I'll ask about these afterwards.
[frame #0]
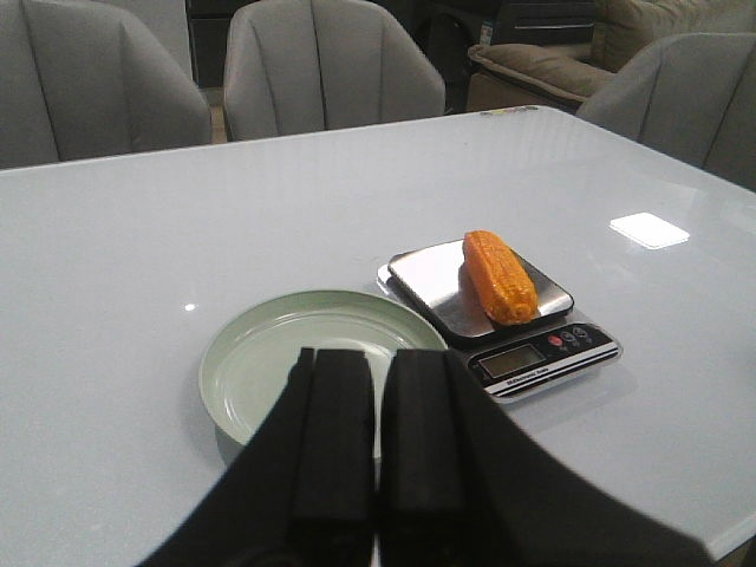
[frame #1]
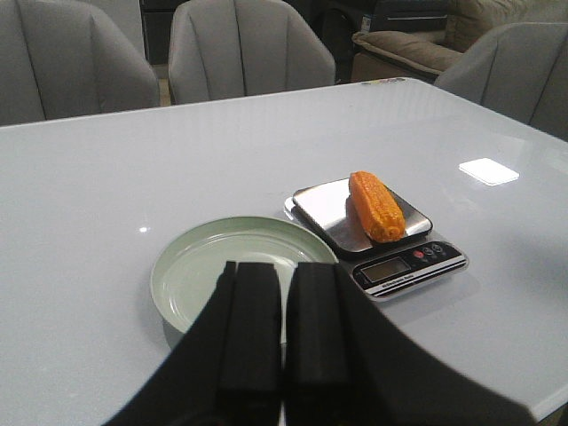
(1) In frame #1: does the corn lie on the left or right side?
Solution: right
